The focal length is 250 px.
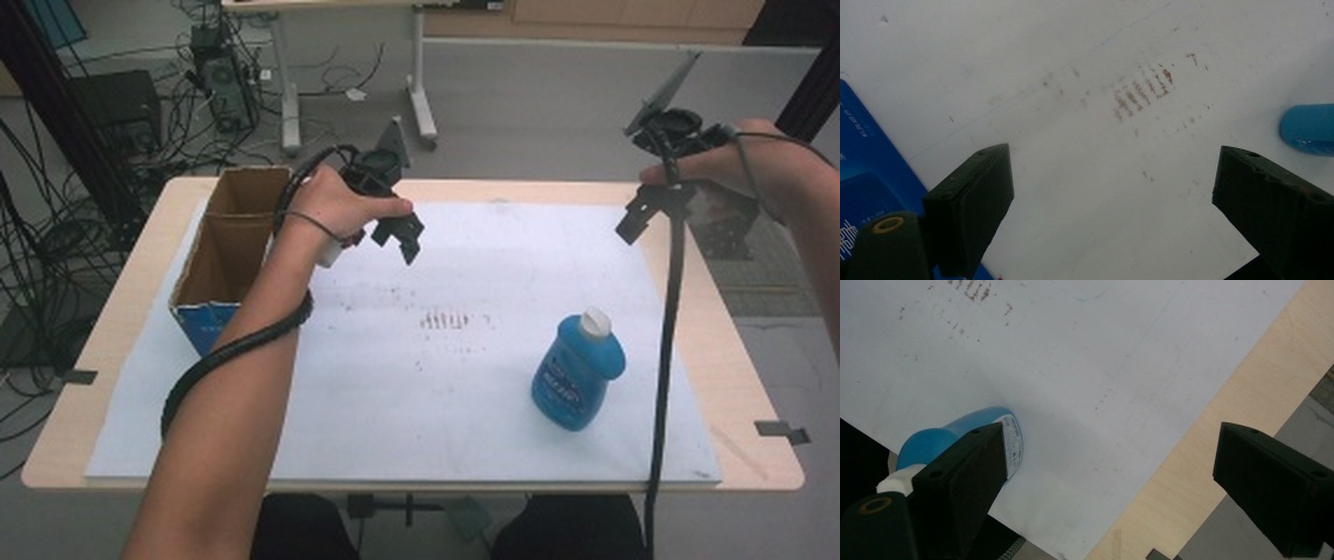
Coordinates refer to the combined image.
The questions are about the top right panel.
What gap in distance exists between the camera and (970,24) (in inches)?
9.10

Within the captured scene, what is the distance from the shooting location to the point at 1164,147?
268mm

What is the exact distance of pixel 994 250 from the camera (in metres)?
0.25

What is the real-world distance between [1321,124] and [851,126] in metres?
0.41

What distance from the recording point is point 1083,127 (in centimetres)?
25.4

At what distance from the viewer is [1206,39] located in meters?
0.26

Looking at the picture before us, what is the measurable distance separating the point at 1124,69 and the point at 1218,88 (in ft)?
0.35

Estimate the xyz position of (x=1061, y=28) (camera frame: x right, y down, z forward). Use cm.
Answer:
(-2.4, -10.7, 24.2)

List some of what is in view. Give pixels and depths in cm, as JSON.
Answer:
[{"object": "bottle", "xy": [1309, 127], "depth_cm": 24.9}]

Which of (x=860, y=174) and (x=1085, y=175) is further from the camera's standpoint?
(x=1085, y=175)

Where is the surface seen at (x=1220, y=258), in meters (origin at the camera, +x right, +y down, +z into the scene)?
(0.154, 0.137, 0.291)

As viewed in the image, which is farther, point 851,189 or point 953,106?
point 953,106

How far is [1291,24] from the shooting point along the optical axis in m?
0.28

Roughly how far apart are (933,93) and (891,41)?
0.06 metres

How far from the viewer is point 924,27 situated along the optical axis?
0.23 meters

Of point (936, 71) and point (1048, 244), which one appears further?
point (1048, 244)

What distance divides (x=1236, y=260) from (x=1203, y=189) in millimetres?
100

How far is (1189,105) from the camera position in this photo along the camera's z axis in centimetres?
26.7
